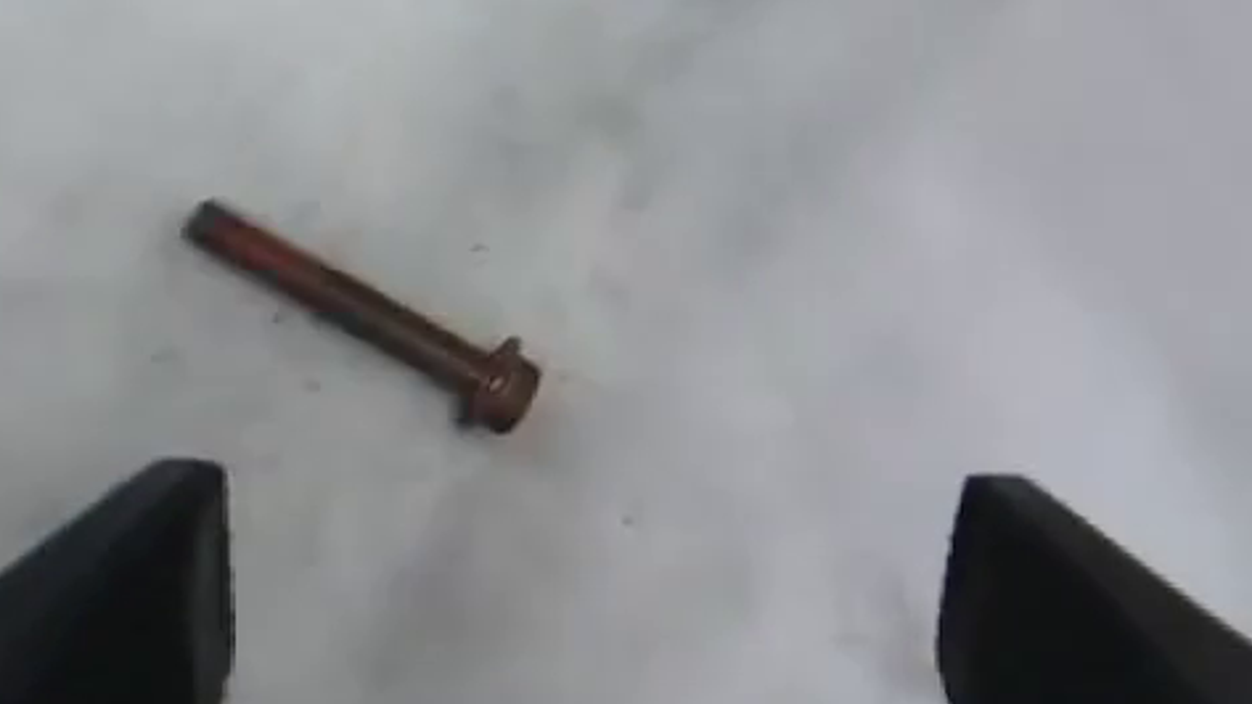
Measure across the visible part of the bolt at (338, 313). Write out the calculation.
Real size ≈ 6.9 cm
Endpoints: (201, 250), (531, 402)
Size in pixels = sqrt((531 - 201)^2 + (402 - 250)^2) = 363 px
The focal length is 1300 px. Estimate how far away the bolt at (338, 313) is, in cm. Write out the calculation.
Distance = focal length * real size / size in pixels = 1300 * 6.9 / 363 = 24.7 cm
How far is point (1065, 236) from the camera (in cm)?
34.7
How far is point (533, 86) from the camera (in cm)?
29.2
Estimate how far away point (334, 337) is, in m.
0.25
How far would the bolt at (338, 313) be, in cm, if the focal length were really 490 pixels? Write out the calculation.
Distance = focal length * real size / size in pixels = 490 * 6.9 / 363 = 9.3 cm
